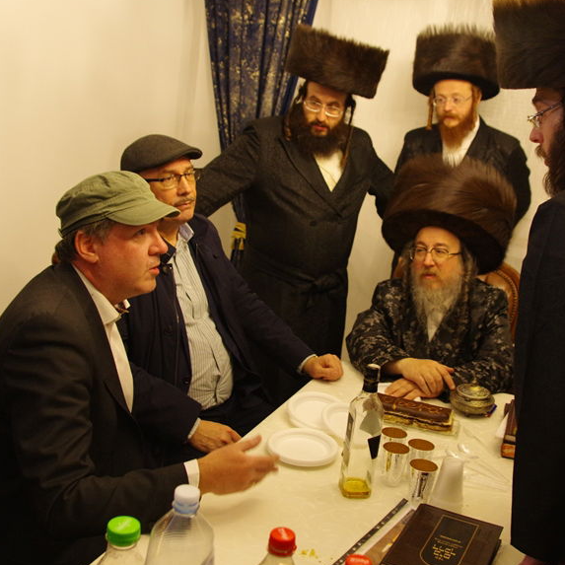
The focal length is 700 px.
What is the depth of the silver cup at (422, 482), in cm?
148.8
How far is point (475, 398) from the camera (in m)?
1.942
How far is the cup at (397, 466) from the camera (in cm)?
154.5
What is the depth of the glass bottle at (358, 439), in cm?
146.9
